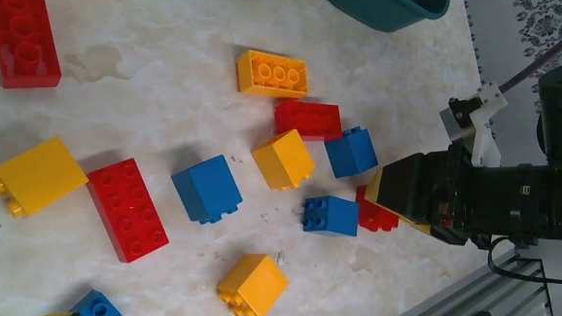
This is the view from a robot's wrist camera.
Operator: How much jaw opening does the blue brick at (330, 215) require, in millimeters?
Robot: 33 mm
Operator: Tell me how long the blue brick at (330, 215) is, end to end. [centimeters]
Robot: 5.0 cm
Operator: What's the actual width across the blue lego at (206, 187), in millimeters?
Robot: 41 mm
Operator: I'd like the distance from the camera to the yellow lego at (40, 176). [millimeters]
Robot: 213 mm
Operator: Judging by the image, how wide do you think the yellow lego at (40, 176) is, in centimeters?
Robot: 3.8 cm
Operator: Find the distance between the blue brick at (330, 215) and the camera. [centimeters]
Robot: 33.5 cm
